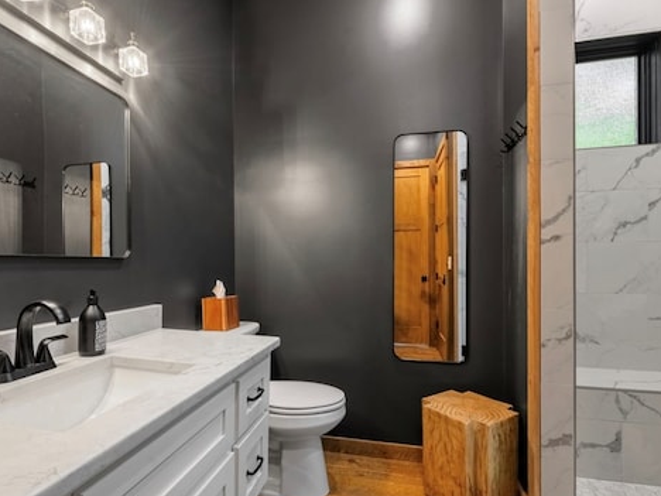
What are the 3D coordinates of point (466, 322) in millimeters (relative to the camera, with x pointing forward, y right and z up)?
(2062, 691, -387)

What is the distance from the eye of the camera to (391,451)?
2050mm

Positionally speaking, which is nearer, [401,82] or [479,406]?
[479,406]

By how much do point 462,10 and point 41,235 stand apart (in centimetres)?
214

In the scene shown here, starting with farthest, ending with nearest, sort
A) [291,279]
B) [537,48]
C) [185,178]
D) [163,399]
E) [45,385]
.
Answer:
[291,279] > [185,178] > [537,48] > [45,385] > [163,399]

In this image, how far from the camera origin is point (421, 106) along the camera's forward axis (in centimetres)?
214

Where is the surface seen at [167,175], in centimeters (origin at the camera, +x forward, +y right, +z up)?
(173, -72, 31)

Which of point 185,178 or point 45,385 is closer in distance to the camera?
point 45,385

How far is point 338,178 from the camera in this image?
220 cm

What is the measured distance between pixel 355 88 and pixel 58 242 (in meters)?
1.64

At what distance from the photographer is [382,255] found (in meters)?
2.14

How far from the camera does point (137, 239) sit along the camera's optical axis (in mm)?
1534

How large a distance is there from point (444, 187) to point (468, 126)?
322 millimetres

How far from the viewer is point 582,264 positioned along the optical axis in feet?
7.08

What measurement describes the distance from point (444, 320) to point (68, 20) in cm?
197

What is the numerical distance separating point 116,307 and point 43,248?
35 cm

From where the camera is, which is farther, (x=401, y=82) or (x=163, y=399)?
(x=401, y=82)

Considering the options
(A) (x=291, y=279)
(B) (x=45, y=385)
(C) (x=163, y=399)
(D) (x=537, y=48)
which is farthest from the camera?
(A) (x=291, y=279)

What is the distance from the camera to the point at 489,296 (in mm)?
2056

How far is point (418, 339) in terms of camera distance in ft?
6.84

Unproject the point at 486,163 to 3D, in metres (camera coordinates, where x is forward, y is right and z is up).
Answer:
(2.08, 0.78, 0.42)

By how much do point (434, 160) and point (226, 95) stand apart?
1.21m

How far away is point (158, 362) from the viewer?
104 centimetres
